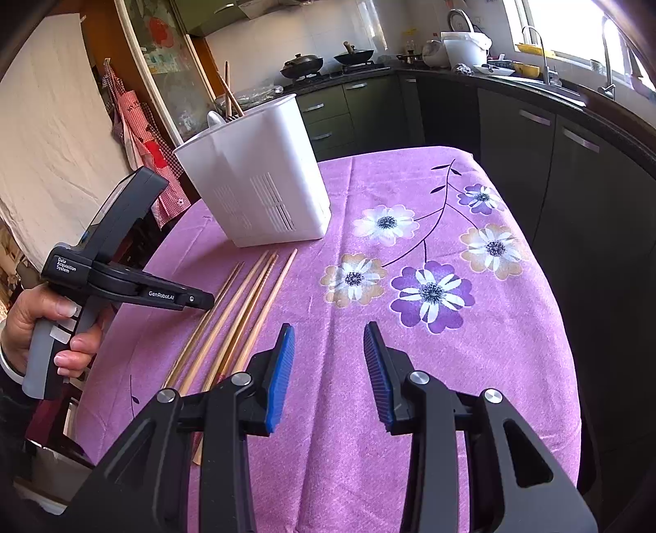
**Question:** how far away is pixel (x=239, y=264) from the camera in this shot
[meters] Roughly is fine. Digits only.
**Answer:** 0.31

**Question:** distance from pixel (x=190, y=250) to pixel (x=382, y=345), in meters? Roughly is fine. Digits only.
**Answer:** 0.38

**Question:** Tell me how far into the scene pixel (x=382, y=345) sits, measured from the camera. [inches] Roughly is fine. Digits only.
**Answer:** 4

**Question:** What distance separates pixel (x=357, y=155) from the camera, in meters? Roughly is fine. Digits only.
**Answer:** 0.43

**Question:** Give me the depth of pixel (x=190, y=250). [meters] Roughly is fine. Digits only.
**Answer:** 0.38

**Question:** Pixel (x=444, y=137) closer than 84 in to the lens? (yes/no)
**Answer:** yes

